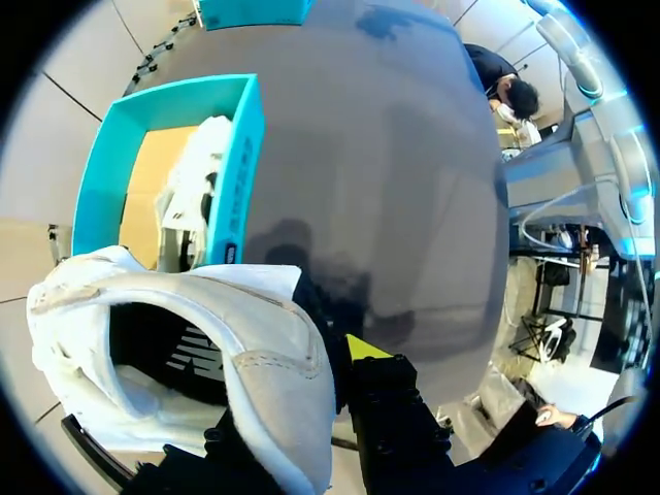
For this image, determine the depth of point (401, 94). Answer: Depth: 39.6cm.
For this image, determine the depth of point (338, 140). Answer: Depth: 37.1cm.
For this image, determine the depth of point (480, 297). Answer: Depth: 42.7cm.
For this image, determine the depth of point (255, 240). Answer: Depth: 34.9cm.
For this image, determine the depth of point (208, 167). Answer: Depth: 25.9cm.
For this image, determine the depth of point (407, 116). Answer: Depth: 39.7cm.
